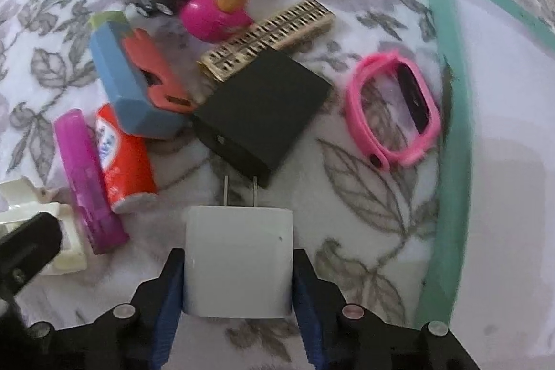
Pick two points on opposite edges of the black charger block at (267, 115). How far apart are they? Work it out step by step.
Real span ≈ 3.9 cm
Opposite edges: (221, 84), (299, 137)
Apparent span = √((299 − 221)² + (137 − 84)²) = 94 px
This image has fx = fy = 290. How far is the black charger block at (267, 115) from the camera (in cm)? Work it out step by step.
Depth = focal length × real span ÷ apparent span = 290 × 3.9 ÷ 94 = 12.0 cm
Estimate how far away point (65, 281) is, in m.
0.13
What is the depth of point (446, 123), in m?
0.13
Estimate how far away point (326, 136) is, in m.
0.14
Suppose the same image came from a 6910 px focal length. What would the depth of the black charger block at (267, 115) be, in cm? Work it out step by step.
Depth = focal length × real span ÷ apparent span = 6910 × 3.9 ÷ 94 = 286.7 cm
